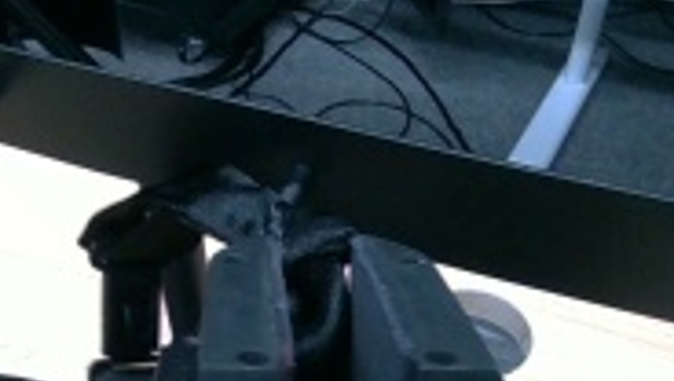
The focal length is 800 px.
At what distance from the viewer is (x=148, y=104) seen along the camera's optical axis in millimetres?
137

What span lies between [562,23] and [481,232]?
1.761 m

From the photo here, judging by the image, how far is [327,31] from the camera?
1.787 meters

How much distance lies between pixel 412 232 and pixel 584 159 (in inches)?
54.77

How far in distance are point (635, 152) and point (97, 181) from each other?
1.231 m

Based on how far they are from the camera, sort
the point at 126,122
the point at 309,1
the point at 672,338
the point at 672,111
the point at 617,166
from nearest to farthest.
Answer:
the point at 126,122
the point at 672,338
the point at 617,166
the point at 672,111
the point at 309,1

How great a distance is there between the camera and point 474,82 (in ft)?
5.362

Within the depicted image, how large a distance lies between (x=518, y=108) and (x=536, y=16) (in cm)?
34.7

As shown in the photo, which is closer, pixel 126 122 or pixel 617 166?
pixel 126 122

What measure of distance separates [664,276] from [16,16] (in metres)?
1.504

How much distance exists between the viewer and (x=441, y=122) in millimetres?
1538

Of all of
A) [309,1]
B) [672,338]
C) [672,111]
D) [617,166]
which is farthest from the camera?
[309,1]

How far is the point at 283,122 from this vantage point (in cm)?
13.0

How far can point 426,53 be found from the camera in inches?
67.45

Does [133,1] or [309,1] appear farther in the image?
[309,1]

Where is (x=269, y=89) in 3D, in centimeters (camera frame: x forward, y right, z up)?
(163.1, -14.0, 20.0)

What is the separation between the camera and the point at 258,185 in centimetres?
12.9

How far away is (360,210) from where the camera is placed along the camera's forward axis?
12.3 cm

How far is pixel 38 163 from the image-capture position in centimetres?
43.6

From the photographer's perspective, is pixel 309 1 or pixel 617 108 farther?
pixel 309 1

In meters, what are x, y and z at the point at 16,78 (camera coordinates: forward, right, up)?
(0.145, -0.059, 0.021)

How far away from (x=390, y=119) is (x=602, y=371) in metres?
1.236

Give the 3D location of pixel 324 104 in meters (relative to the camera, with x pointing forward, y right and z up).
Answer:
(1.593, -0.029, 0.165)
